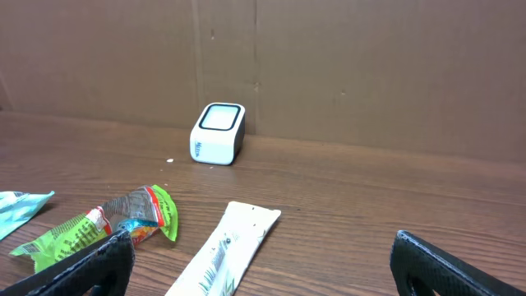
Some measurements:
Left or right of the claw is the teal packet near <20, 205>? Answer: Left
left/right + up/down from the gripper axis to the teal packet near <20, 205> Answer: Left 330 mm, then down 152 mm
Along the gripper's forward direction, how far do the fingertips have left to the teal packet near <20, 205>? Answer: 222 mm
